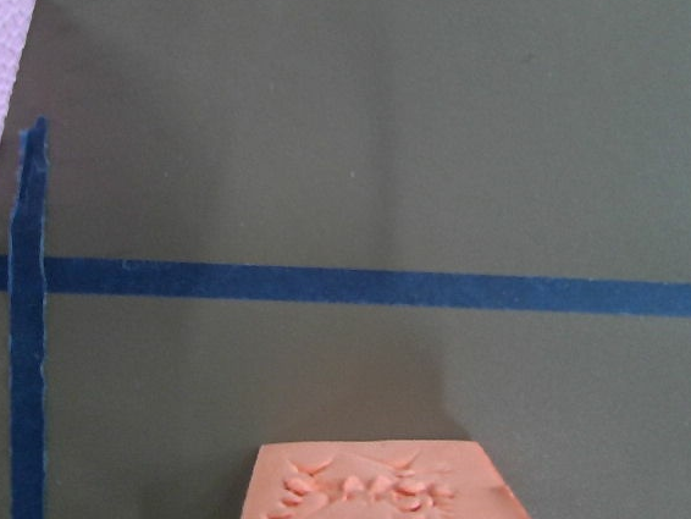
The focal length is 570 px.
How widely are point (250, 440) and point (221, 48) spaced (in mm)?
108

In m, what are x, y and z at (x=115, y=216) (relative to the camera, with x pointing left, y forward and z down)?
(0.062, 0.153, -0.012)

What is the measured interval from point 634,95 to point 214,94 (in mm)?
117

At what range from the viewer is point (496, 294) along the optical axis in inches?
6.39

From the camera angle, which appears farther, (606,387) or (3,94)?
(606,387)

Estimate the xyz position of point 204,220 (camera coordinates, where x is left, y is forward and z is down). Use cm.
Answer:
(3.9, 15.4, -1.1)

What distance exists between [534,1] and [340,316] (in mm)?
102

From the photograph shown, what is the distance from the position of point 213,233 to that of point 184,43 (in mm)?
51

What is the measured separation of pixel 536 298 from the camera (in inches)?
6.43

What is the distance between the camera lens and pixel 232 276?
0.156 metres

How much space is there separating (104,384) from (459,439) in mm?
102

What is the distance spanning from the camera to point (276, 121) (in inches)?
6.07

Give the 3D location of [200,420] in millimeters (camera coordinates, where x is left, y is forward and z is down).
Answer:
(41, 158, 45)

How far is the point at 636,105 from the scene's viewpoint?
0.529 ft

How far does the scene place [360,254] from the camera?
15.9 cm

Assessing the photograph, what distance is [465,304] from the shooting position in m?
0.162

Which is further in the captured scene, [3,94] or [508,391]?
[508,391]

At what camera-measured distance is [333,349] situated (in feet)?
0.524

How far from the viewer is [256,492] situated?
0.431 feet

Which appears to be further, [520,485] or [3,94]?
[520,485]
